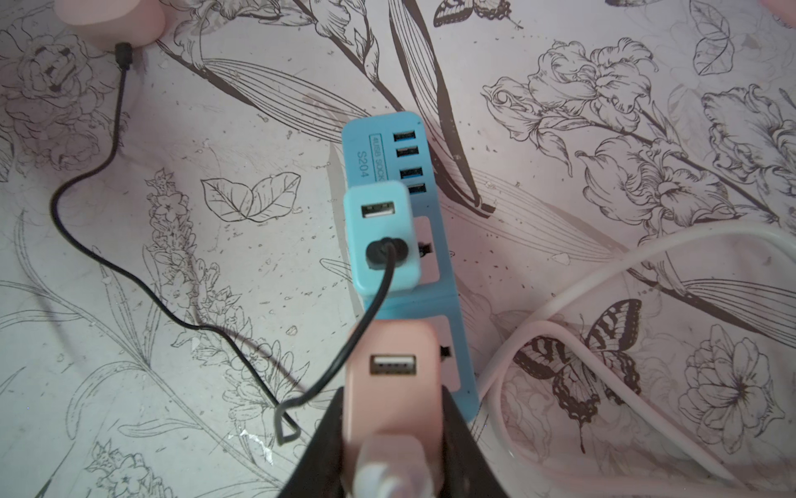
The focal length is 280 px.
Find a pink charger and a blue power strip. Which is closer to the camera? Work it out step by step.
Pink charger: at (392, 366), depth ≈ 7.3 cm
Blue power strip: at (379, 134), depth ≈ 16.1 cm
Compare the depths: 7.3 < 16.1
Closer: pink charger
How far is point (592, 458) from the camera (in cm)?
15.6
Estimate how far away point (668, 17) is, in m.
0.217
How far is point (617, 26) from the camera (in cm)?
21.4
